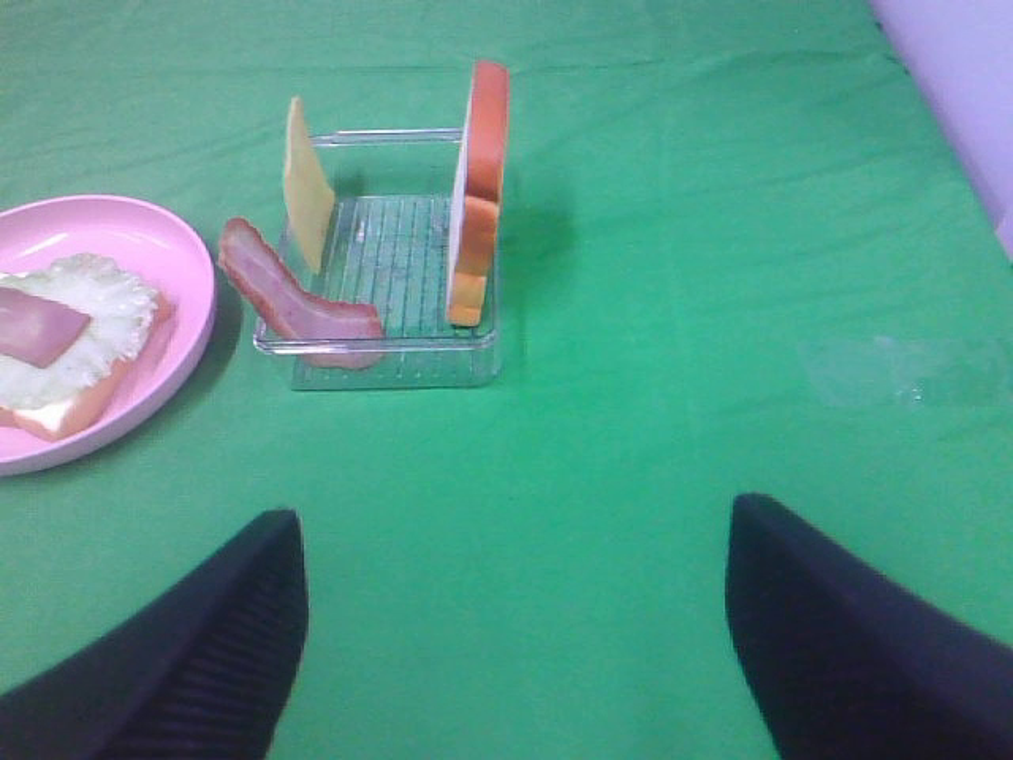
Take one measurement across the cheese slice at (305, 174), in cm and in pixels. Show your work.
Real size ≈ 10.0 cm
Opposite edges: (291, 103), (322, 258)
Apparent size = √((322 - 291)² + (258 - 103)²) = 158 px
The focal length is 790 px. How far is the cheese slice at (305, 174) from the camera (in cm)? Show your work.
Depth = focal length × real size / apparent size = 790 × 10.0 / 158 = 50.0 cm
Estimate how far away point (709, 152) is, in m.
0.590
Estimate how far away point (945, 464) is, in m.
0.420
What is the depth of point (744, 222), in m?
0.542
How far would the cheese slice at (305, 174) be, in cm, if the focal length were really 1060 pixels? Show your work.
Depth = focal length × real size / apparent size = 1060 × 10.0 / 158 = 67.1 cm
